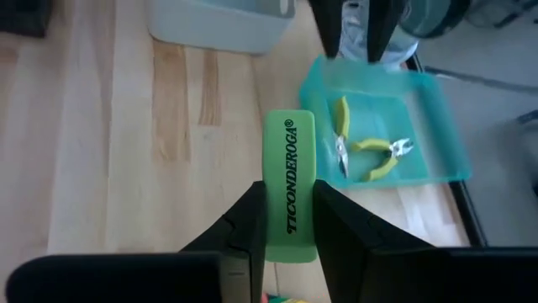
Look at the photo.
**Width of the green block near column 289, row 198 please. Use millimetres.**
18

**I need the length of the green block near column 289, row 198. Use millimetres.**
59

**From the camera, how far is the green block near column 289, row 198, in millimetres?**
102

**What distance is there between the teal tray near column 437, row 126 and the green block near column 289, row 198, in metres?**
0.47

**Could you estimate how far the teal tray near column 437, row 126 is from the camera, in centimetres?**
47

